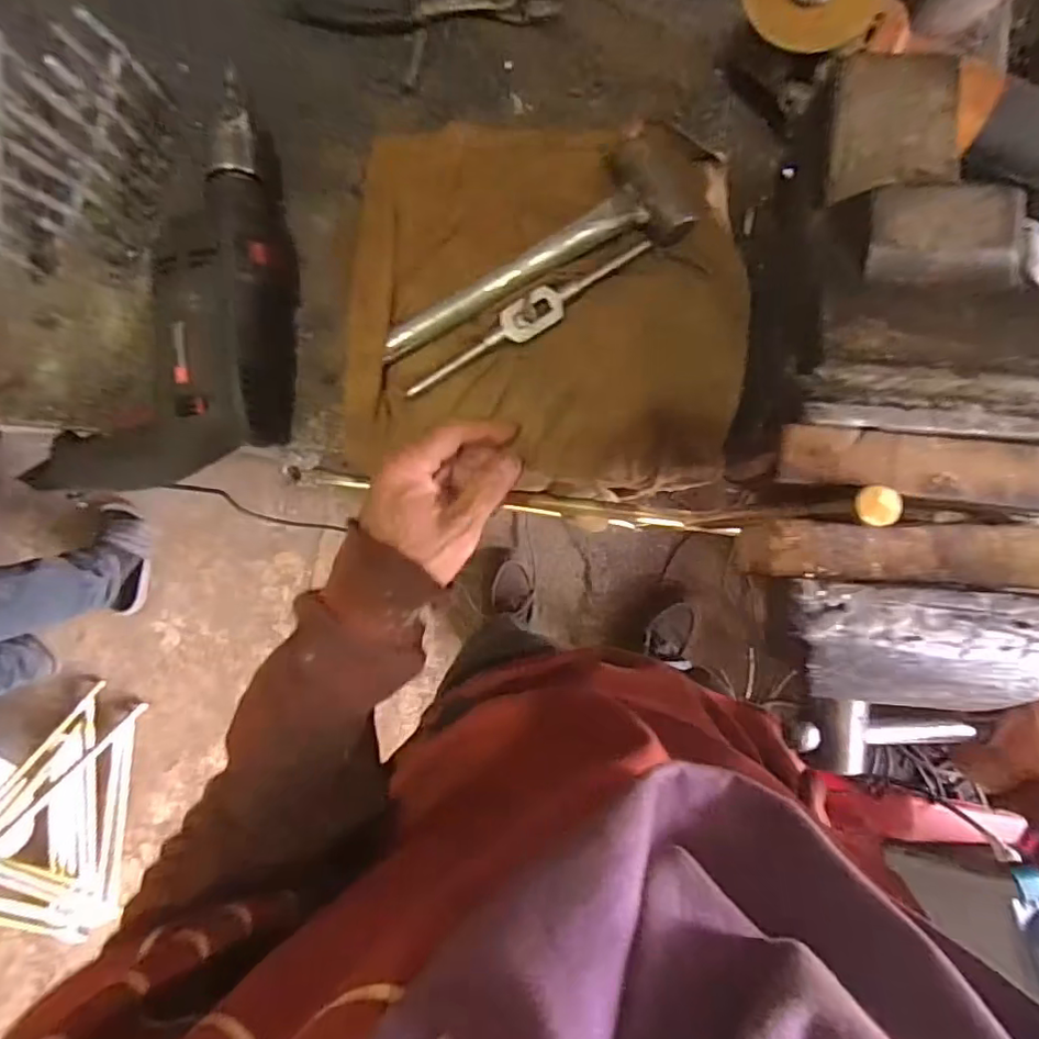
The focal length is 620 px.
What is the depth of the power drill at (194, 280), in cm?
45.4
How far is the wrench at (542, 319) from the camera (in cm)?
45.3
